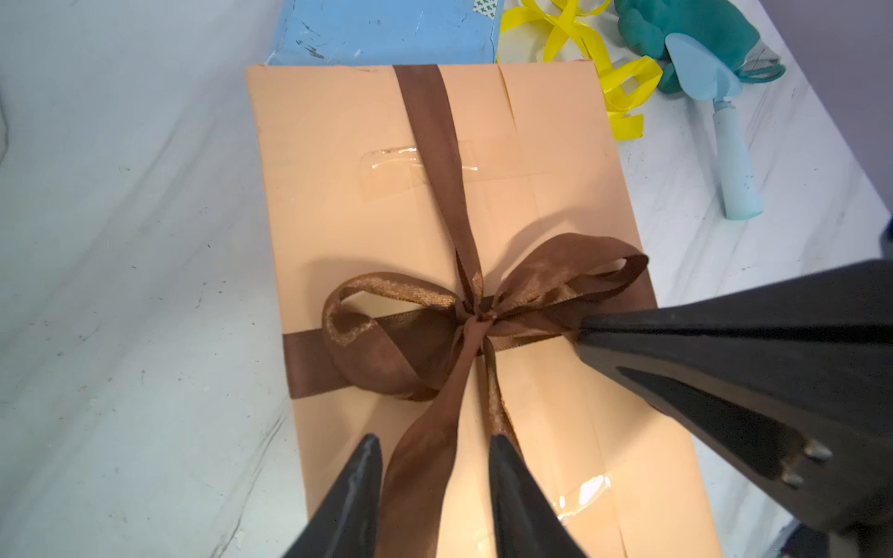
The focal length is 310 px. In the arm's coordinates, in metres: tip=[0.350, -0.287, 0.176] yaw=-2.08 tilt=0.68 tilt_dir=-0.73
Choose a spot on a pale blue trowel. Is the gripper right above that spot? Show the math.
Pale blue trowel: at (724, 135)
Where the gripper would land: (439, 452)
Gap right in the image ≈ 0.306 m
Gap up in the image ≈ 0.215 m
Image right, in the arm's axes = (cos(yaw), sin(yaw)) = (cos(-2.08), sin(-2.08)) = (-0.487, -0.873)
Image up, in the arm's axes = (-sin(yaw), cos(yaw)) = (0.873, -0.487)
Move = gap right * image right + gap up * image up = 0.306 * (-0.487, -0.873) + 0.215 * (0.873, -0.487) = (0.039, -0.372) m
Target = tip + move = (0.350, -0.287) + (0.039, -0.372) = (0.389, -0.659) m
Length of the move = sqrt(0.039^2 + (-0.372)^2) = 0.374 m
Lined up (within 0.02 m)? 0.374 >= 0.02, so no
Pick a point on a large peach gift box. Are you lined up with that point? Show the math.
Large peach gift box: at (337, 194)
Where the gripper would land: (439, 452)
Gap right in the image ≈ -0.037 m
Gap up in the image ≈ 0.082 m
Image right, in the arm's axes = (cos(yaw), sin(yaw)) = (cos(-2.08), sin(-2.08)) = (-0.487, -0.873)
Image up, in the arm's axes = (-sin(yaw), cos(yaw)) = (0.873, -0.487)
Move = gap right * image right + gap up * image up = -0.037 * (-0.487, -0.873) + 0.082 * (0.873, -0.487) = (0.090, -0.008) m
Target = tip + move = (0.350, -0.287) + (0.090, -0.008) = (0.440, -0.295) m
Length of the move = sqrt(0.090^2 + (-0.008)^2) = 0.090 m
Lined up (within 0.02 m)? 0.090 >= 0.02, so no
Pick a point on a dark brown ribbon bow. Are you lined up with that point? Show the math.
Dark brown ribbon bow: at (478, 314)
Where the gripper would land: (439, 452)
Gap right in the image ≈ 0.018 m
Gap up in the image ≈ 0.040 m
Image right, in the arm's axes = (cos(yaw), sin(yaw)) = (cos(-2.08), sin(-2.08)) = (-0.487, -0.873)
Image up, in the arm's axes = (-sin(yaw), cos(yaw)) = (0.873, -0.487)
Move = gap right * image right + gap up * image up = 0.018 * (-0.487, -0.873) + 0.040 * (0.873, -0.487) = (0.026, -0.035) m
Target = tip + move = (0.350, -0.287) + (0.026, -0.035) = (0.376, -0.322) m
Length of the move = sqrt(0.026^2 + (-0.035)^2) = 0.044 m
Lined up (within 0.02 m)? 0.044 >= 0.02, so no
